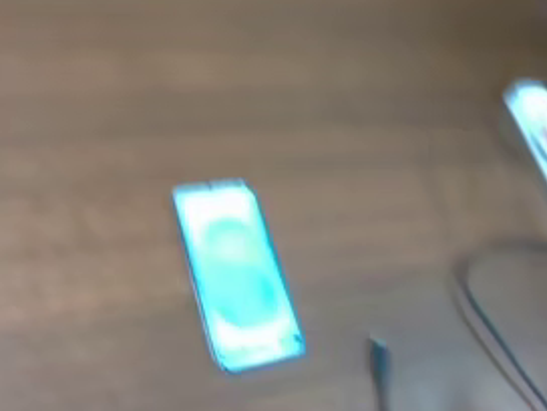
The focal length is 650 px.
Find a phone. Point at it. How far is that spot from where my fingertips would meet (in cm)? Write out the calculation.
Where the fingertips would meet: at (268, 354), depth ≈ 9.5 cm
Phone: at (240, 285), depth ≈ 51.1 cm
Forward = object depth - fingertip depth = 51.1 - 9.5 = 41.6 cm
Right of the fingertips ≈ -2.6 cm
Down from the fingertips ≈ 9.3 cm
Total distance = √(forward² + right² + down²) = √(41.6² + (-2.6)² + 9.3²) = 42.7 cm
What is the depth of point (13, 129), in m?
0.530
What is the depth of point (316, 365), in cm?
50.1
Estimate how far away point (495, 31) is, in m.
0.838
